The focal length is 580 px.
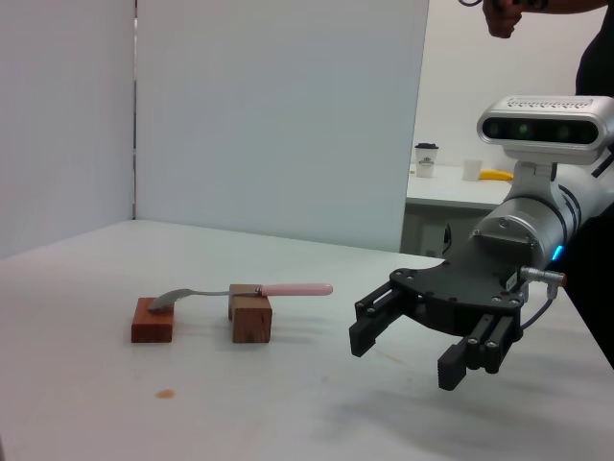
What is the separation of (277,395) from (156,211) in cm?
54.7

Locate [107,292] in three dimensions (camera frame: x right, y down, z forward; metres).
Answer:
(-0.184, 0.057, 0.562)

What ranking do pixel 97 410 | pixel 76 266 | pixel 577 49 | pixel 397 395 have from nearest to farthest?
pixel 97 410, pixel 397 395, pixel 76 266, pixel 577 49

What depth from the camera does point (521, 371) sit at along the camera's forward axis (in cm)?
44.8

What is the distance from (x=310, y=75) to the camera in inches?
30.66

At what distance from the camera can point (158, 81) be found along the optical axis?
83.0 centimetres

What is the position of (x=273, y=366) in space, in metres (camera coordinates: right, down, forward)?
(-0.020, 0.098, 0.428)

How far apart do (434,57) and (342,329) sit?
70.30 inches

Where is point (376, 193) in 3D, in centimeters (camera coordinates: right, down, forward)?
(10.3, -5.3, 79.3)

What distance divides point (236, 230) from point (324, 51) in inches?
11.01

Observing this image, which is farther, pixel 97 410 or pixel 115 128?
pixel 115 128

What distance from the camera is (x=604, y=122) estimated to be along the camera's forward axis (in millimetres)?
350

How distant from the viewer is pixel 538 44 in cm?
198.2

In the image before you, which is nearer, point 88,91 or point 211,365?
point 211,365

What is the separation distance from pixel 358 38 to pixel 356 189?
0.640 ft

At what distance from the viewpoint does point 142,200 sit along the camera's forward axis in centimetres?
87.7

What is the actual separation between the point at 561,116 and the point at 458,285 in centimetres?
12.0

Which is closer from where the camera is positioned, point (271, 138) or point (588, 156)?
point (588, 156)

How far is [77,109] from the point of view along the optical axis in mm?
724

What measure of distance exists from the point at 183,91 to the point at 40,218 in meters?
0.265

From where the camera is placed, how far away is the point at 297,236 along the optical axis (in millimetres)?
831

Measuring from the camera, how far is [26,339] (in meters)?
0.448

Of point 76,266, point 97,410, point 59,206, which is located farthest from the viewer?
point 59,206
